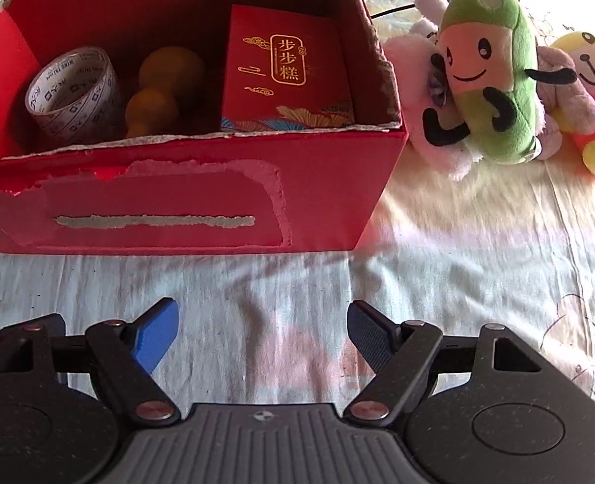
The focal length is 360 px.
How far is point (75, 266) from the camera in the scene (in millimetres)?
242

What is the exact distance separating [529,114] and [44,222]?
1.085ft

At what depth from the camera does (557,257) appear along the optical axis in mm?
261

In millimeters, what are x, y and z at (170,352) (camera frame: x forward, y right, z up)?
(225, -83, -75)

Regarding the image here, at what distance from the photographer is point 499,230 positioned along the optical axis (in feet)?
0.880

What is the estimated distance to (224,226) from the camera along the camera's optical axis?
0.204 metres

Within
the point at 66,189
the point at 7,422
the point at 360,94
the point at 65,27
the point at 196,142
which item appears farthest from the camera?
the point at 65,27

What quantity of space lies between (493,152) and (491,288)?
0.328 feet

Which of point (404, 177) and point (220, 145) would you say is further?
point (404, 177)

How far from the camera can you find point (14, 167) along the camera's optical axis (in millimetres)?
131

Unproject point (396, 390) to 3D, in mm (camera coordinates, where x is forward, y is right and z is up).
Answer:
(66, 20, -29)

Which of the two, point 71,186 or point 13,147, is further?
point 13,147

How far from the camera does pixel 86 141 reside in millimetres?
259

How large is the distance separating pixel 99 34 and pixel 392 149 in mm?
280

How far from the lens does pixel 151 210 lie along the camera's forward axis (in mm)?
182

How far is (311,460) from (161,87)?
0.274m

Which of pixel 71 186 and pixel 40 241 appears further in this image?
pixel 40 241

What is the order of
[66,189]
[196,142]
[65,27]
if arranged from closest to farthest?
[196,142], [66,189], [65,27]

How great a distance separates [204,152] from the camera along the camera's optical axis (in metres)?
0.139

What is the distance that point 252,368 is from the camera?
225 millimetres

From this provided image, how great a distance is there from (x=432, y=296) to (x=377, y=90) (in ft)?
0.492

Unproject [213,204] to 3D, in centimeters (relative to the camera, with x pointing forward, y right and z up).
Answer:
(18.0, -4.2, 1.9)

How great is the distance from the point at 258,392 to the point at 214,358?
3.6cm
